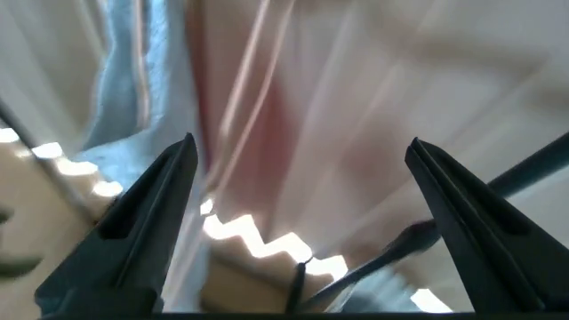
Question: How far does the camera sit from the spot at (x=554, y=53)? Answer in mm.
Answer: 394

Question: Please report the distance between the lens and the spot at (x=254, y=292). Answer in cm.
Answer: 105.4

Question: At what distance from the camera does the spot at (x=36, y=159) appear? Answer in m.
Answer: 1.086

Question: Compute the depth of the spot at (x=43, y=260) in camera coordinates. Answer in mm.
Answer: 945

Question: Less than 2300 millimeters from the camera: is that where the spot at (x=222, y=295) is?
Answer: Yes.

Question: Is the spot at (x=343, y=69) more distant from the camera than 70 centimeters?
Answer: No.

